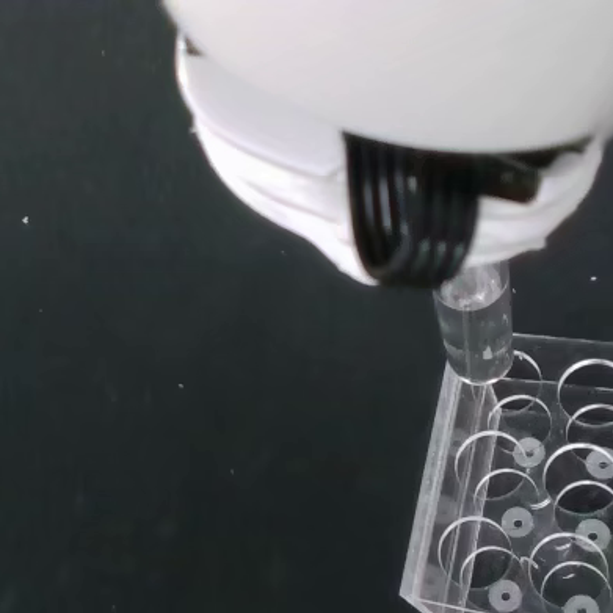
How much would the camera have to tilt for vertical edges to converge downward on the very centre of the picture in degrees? 31
